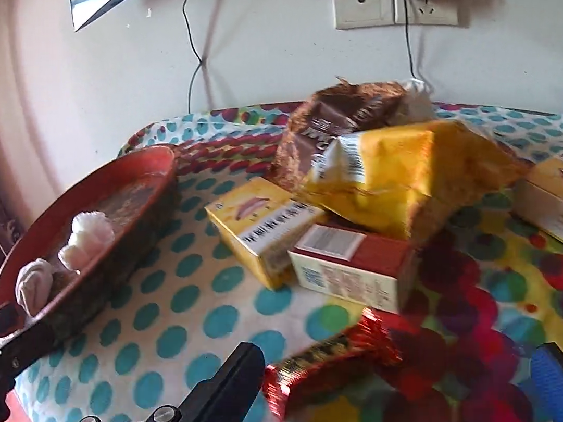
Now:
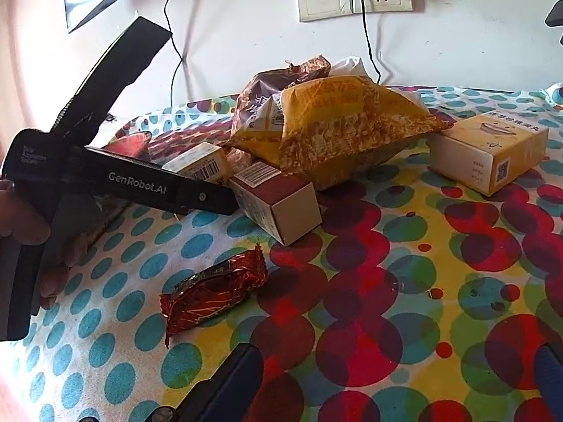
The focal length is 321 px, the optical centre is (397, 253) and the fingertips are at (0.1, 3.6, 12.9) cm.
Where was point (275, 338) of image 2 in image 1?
[411, 413]
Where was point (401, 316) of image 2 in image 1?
[526, 381]
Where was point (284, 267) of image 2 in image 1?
[400, 334]
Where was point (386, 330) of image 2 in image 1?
[516, 395]
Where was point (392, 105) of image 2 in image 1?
[483, 152]
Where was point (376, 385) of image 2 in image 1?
out of view
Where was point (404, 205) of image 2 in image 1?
[499, 258]
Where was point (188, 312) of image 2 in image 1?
[303, 393]
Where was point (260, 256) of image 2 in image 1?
[382, 328]
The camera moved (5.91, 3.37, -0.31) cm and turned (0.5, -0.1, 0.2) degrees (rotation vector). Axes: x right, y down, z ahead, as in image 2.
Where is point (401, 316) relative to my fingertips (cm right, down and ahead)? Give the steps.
In image 1: (526, 381)
Lens distortion: too large to triangulate
Estimated depth ≈ 13.5 cm
Right of the camera = (x - centre x) * depth / focal length = (401 - 397) * 13.5 / 321 = 0.2 cm
Down from the camera = (y - centre y) * depth / focal length = (316 - 253) * 13.5 / 321 = 2.6 cm
From the fingertips = (right, down, depth) - fingertips = (0.2, 2.6, 13.5) - (0.1, 3.6, 12.9) = (0.1, -1.0, 0.6) cm
Would the fingertips close on that exact spot? maybe
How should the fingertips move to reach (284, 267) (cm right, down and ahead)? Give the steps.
In image 1: (400, 334)
Lens distortion: small
Corrected for the turn = (400, 334) rotated by (-0.5, 0.1, -0.2) degrees = (401, 337)
Disparity in x = 401 - 284 = 117 px
Pixels from centre = 401 - 397 = 4 px
Depth = (focal length * move right - pixels from centre * move ahead) / disparity = (321 * 5.91 - 4 * (-0.31)) / 117 = (1897.11 - (-1.24)) / 117 = 1898.35 / 117 = 16.2 cm
Right of the camera ≈ -6.0 cm
Down from the camera ≈ 0.7 cm
From the fingertips = (right, down, depth) - fingertips = (-6.0, 0.7, 16.2) - (0.1, 3.6, 12.9) = (-6.1, -2.9, 3.3) cm
Would the fingertips close on that exact spot? no
